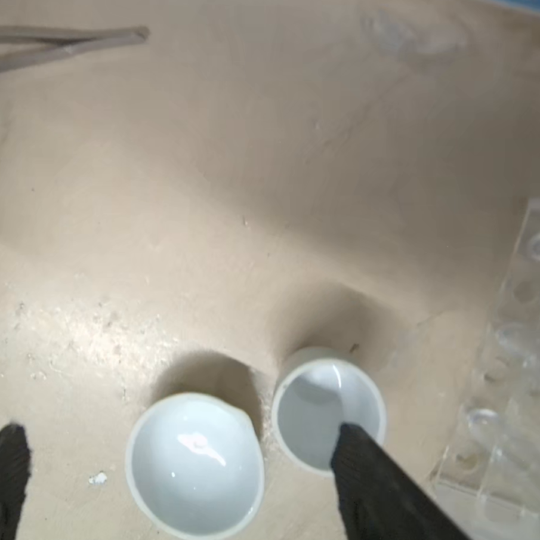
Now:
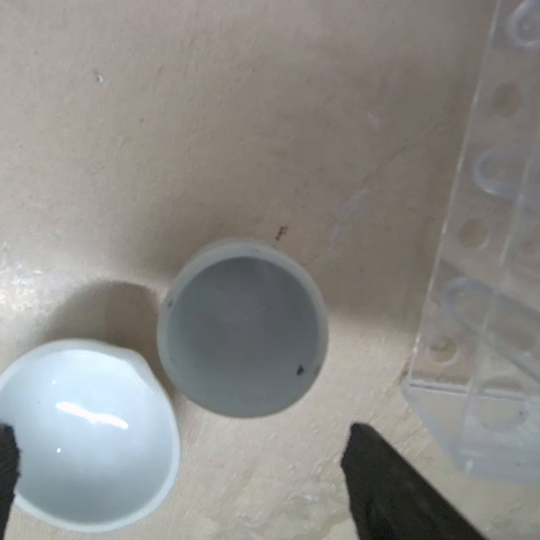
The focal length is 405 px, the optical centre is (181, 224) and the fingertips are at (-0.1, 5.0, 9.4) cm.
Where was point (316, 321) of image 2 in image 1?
[379, 419]
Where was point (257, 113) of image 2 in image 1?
[348, 265]
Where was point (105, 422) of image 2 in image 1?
[211, 460]
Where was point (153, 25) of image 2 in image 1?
[287, 197]
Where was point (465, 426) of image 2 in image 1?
[475, 518]
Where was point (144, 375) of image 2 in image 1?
[247, 431]
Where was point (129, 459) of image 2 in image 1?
[222, 492]
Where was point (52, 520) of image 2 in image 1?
[159, 523]
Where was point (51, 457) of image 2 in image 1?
[166, 478]
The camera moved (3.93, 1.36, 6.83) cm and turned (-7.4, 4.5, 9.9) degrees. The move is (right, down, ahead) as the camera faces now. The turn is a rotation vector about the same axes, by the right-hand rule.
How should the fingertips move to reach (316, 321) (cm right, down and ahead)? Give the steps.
Same point in image 1: (379, 419)
Lens distortion: small
Corrected for the turn = (379, 419) rotated by (7.4, -4.5, -9.9) degrees = (357, 322)
Parallax in x = 357 - 316 = 41 px
Pixels from centre = 357 - 181 = 176 px
Depth = (focal length * move right - pixels from centre * move ahead) / parallax = (405 * 3.93 - 176 * 6.83) / 41 = (1591.65 - 1202.08) / 41 = 389.57 / 41 = 9.5 cm
Right of the camera ~ 3.2 cm
Down from the camera ~ 2.1 cm
From the fingertips = (right, down, depth) - fingertips = (3.2, 2.1, 9.5) - (-0.1, 5.0, 9.4) = (3.3, -2.9, 0.1) cm
Between the fingers? no
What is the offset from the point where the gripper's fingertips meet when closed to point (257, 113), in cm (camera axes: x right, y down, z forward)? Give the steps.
Same point in image 1: (348, 265)
Lens distortion: small, but non-square pixels can throw off triangulation
Estimated depth ~ 12.8 cm
Right of the camera ~ 2.4 cm
Down from the camera ~ -3.3 cm
From the fingertips = (right, down, depth) - fingertips = (2.4, -3.3, 12.8) - (-0.1, 5.0, 9.4) = (2.5, -8.3, 3.4) cm
Between the fingers? no
